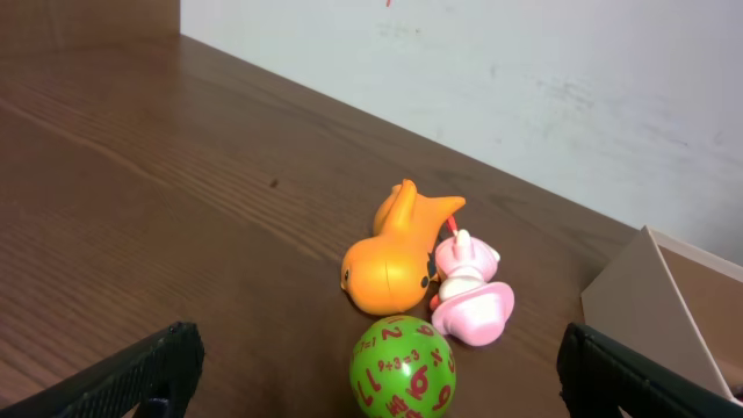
To land the fingertips on the green ball, translate the gripper 0.02 meters to the right, 0.10 meters down and 0.08 meters forward.
From the fingertips, the distance to the yellow toy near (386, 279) comes to 0.18 meters.
